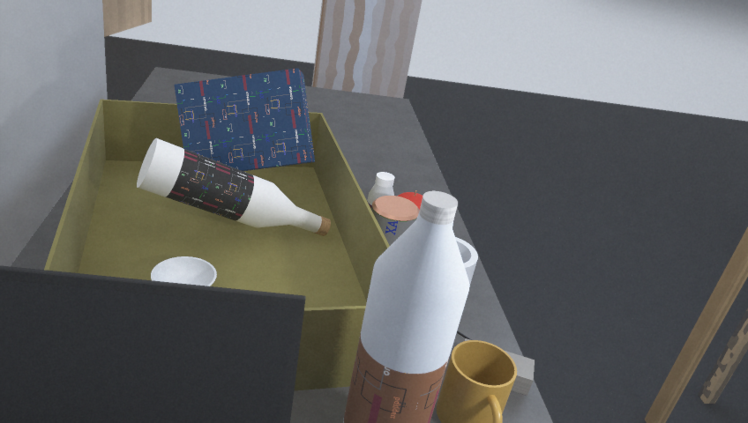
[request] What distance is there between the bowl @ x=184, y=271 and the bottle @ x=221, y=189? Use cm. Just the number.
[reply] 12.9
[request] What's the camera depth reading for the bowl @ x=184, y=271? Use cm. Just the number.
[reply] 85.6
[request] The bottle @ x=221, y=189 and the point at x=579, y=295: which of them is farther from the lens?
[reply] point at x=579, y=295
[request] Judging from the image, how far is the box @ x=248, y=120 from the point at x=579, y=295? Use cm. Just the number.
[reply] 212.6
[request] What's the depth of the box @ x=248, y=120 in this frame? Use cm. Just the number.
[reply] 98.4
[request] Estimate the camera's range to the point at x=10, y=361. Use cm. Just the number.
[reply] 50.5
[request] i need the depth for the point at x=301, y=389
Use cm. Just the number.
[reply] 71.2
